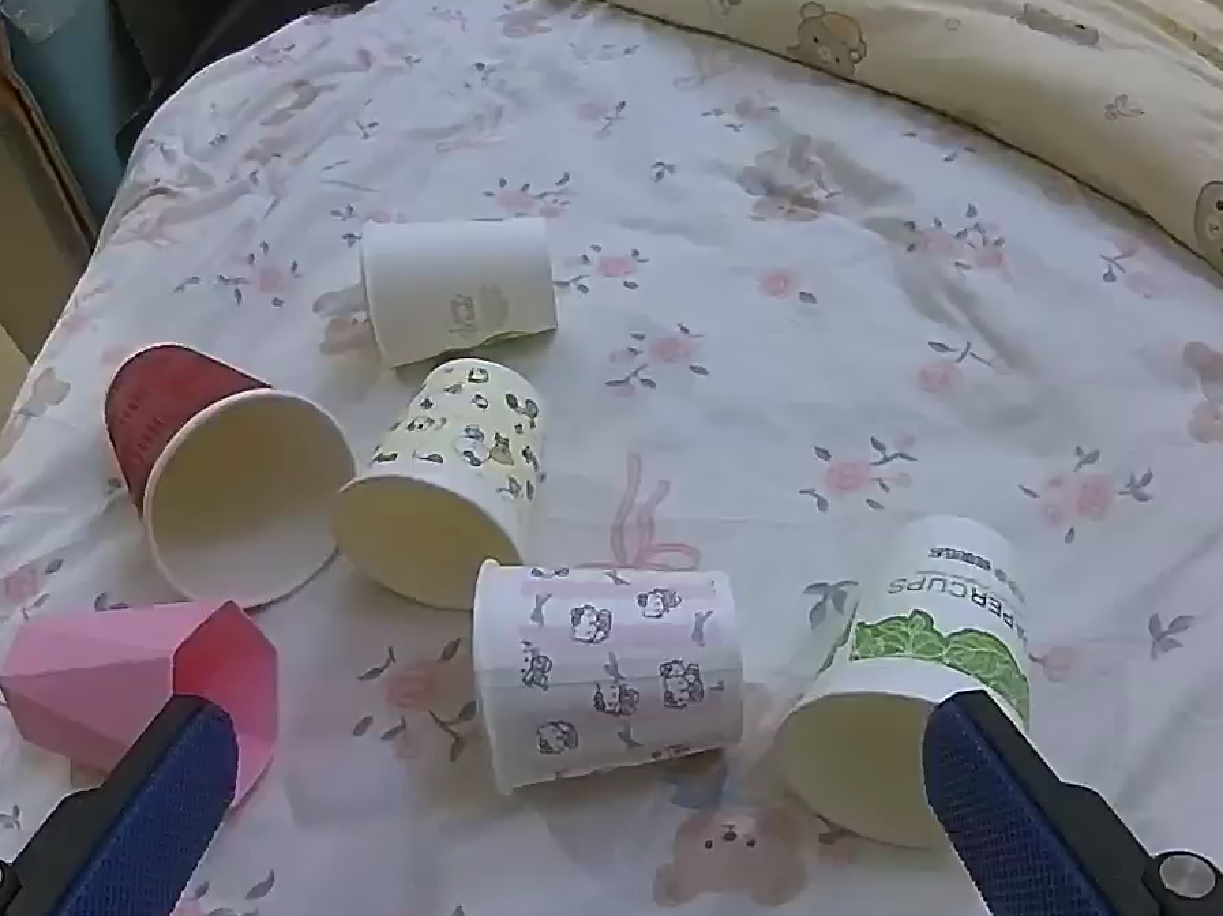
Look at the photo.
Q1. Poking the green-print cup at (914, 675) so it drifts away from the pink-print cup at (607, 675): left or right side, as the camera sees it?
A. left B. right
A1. A

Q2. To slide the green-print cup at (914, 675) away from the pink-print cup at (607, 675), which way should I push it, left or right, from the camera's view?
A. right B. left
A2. A

